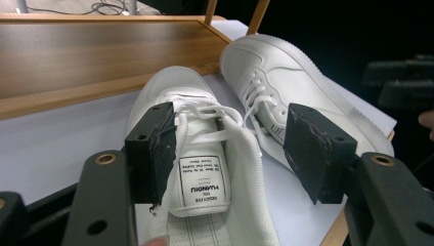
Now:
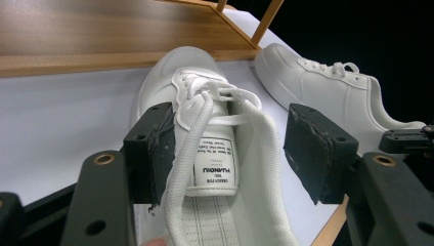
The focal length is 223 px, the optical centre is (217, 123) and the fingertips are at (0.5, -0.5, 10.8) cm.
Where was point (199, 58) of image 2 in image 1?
[184, 77]
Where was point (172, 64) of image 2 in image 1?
[157, 86]
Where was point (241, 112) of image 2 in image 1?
[223, 128]
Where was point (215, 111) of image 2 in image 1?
[200, 129]
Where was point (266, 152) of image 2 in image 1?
[248, 167]
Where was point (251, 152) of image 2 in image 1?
[237, 166]
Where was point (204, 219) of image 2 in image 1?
[198, 239]
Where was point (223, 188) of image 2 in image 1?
[213, 205]
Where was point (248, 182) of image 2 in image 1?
[238, 196]
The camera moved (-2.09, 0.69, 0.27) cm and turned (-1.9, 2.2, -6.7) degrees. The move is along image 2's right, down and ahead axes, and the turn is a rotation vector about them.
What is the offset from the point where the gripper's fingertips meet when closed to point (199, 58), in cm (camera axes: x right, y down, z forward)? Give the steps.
Match in image 1: (184, 77)
Lens distortion: small
With the camera's turn undone = (184, 77) rotated by (1.9, -2.2, 6.7) degrees = (181, 65)
Shift in x = 181 - 199 = -18 px
Pixels from centre = 181 - 217 = -36 px
Depth = (focal length · move right - pixels from centre · move ahead) / shift = (223 · (-2.09) - (-36) · 0.27) / (-18) = (-466.07 - (-9.72)) / (-18) = -456.35 / (-18) = 25.4 cm
Right of the camera = (x - centre x) · depth / focal length = (199 - 217) · 25.4 / 223 = -2.1 cm
Down from the camera = (y - centre y) · depth / focal length = (58 - 123) · 25.4 / 223 = -7.4 cm
Offset = (right, down, depth) - fingertips = (-2.1, -7.4, 25.4) - (0.5, -0.5, 10.8) = (-2.6, -6.9, 14.6) cm
Between the fingers? no
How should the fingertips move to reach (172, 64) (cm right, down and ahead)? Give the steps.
Match in image 1: (157, 86)
Lens distortion: small
With the camera's turn undone = (157, 86) rotated by (1.9, -2.2, 6.7) degrees = (153, 71)
Shift in x = 153 - 172 = -19 px
Pixels from centre = 153 - 217 = -64 px
Depth = (focal length · move right - pixels from centre · move ahead) / shift = (223 · (-2.09) - (-64) · 0.27) / (-19) = (-466.07 - (-17.28)) / (-19) = -448.79 / (-19) = 23.6 cm
Right of the camera = (x - centre x) · depth / focal length = (172 - 217) · 23.6 / 223 = -4.8 cm
Down from the camera = (y - centre y) · depth / focal length = (64 - 123) · 23.6 / 223 = -6.2 cm
Offset = (right, down, depth) - fingertips = (-4.8, -6.2, 23.6) - (0.5, -0.5, 10.8) = (-5.3, -5.7, 12.8) cm
Between the fingers? no
